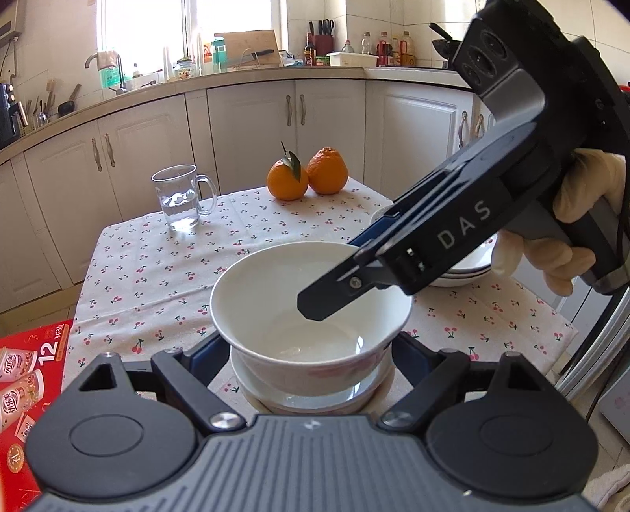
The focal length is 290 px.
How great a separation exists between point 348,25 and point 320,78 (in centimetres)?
52.3

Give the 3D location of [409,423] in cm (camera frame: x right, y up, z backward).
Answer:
(2.2, -3.6, -5.7)

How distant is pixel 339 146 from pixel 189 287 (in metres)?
1.218

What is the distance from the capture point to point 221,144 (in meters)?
1.112

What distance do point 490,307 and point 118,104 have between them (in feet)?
4.056

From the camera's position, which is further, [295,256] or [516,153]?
[295,256]

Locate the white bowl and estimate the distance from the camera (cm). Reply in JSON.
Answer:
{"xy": [276, 284], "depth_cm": 19.5}

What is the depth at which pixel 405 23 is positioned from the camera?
1.290 meters

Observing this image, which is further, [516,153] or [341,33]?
[341,33]

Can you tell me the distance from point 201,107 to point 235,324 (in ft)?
3.720

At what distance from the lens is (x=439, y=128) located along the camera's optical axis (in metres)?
0.949

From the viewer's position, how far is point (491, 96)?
0.126 metres

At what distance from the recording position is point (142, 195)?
1056 mm

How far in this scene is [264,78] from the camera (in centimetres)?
100.0

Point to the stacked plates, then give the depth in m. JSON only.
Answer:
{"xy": [469, 271], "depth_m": 0.290}

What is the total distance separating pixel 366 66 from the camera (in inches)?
46.99

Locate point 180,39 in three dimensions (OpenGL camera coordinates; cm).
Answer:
(-73.4, 125.2, -114.8)

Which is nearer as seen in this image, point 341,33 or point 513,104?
point 513,104

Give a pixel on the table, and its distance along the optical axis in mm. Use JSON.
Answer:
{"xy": [157, 255], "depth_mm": 409}

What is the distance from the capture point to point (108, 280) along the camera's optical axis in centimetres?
35.7
